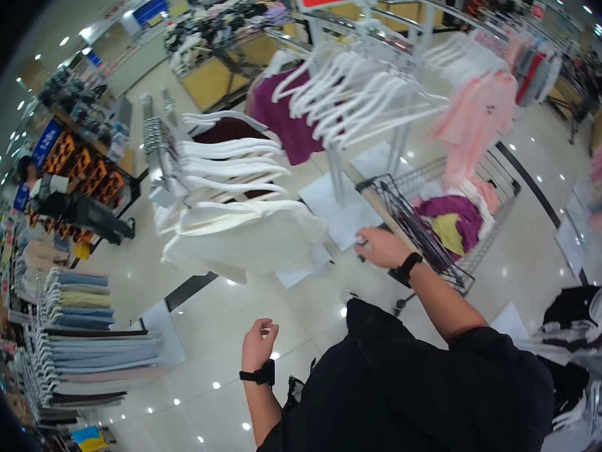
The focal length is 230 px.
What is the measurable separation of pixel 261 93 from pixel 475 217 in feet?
3.607

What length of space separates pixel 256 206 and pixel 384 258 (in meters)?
0.286

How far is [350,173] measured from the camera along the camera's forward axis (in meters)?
1.761

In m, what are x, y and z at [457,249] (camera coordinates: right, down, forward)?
(0.712, 0.101, 0.880)

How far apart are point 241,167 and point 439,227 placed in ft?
2.738

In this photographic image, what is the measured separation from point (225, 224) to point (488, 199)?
130.3cm

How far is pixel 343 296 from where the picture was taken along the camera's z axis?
147.3cm

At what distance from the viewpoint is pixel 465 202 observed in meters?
0.904

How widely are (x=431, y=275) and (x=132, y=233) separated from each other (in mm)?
2683

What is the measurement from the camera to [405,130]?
1257 millimetres

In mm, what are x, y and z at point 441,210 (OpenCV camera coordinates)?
(586, -68, 844)

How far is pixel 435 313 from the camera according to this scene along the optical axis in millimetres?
389

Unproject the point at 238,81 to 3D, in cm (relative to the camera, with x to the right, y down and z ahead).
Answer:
(-69.7, -154.4, 206.8)

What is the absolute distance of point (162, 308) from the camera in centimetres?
168.4

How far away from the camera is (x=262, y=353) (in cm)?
47.8

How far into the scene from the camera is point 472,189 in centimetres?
92.0

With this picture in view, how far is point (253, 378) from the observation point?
432mm
